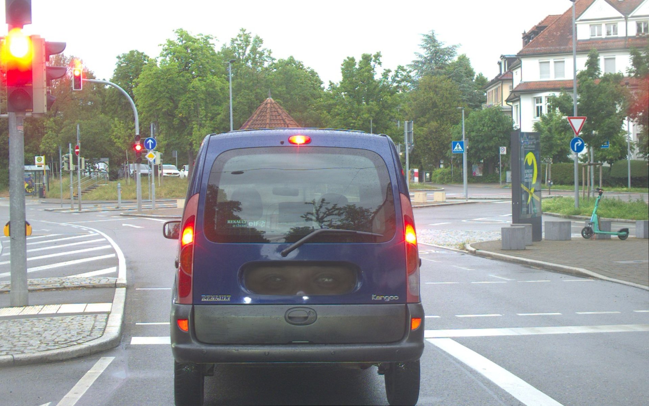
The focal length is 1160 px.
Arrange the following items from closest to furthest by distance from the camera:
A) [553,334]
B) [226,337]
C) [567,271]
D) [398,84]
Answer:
[226,337]
[553,334]
[567,271]
[398,84]

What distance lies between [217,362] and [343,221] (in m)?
1.16

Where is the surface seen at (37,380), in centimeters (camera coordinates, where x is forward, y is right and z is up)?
(905, -222, -141)

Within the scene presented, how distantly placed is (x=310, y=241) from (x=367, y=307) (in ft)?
1.74

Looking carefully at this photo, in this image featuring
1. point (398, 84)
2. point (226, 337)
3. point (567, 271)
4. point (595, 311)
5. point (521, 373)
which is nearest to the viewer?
point (226, 337)

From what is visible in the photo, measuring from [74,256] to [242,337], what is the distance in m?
18.6

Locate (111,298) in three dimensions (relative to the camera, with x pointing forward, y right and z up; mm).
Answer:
(14502, -2637, -1242)

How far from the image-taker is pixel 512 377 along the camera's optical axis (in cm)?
900

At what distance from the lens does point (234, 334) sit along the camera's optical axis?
7021 millimetres

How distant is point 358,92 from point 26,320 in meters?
67.1

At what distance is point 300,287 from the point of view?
7.02 metres

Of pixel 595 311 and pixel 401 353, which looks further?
pixel 595 311

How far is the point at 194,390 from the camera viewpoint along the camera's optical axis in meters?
7.15

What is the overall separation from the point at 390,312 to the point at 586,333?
4945mm

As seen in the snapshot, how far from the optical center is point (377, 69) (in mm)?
79782

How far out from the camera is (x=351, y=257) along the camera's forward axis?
7047 mm

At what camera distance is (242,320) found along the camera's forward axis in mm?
6958

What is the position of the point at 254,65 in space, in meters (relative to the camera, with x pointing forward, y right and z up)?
(79.98, -4.71, 9.17)

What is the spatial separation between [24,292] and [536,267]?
8982 millimetres

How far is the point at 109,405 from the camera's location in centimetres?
789

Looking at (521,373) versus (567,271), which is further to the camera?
(567,271)

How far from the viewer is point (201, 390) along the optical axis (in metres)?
7.10

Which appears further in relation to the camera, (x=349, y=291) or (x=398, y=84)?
(x=398, y=84)
